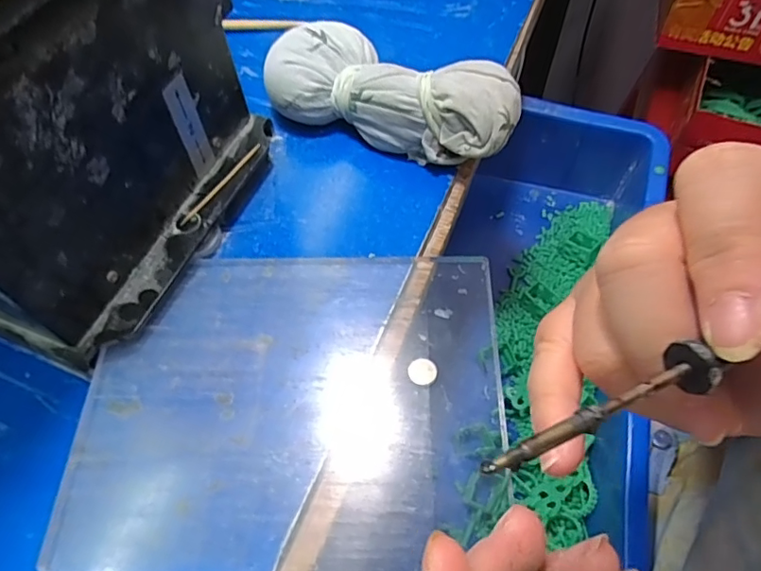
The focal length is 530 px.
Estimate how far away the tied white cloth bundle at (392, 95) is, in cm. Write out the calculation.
Edge pixels: (263, 64), (514, 130)
Actual size: about 13.8 cm
Apparent size = sqrt((514 - 263)^2 + (130 - 64)^2) = 260 px
Depth = focal length * actual size / apparent size = 530 * 13.8 / 260 = 28.1 cm
